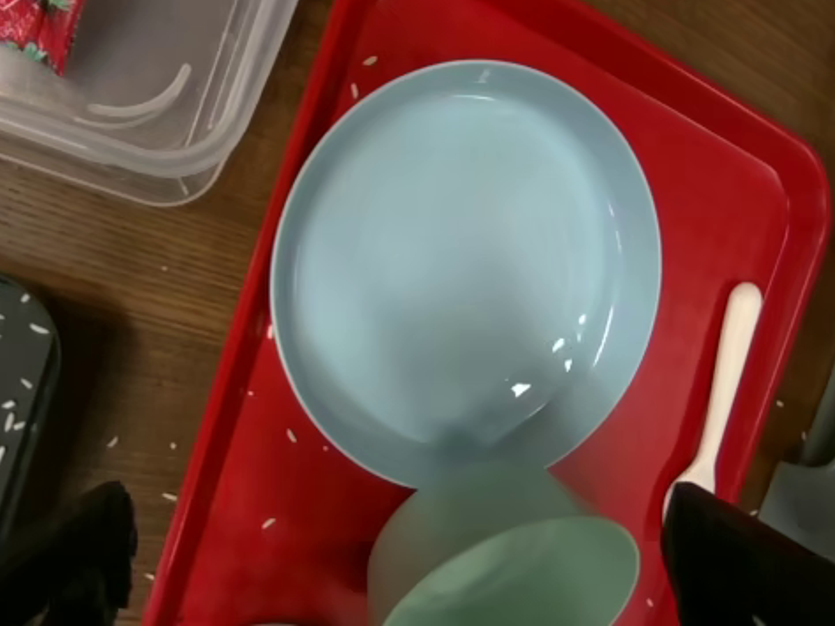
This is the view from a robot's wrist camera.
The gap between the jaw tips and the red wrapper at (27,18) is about 19 cm.
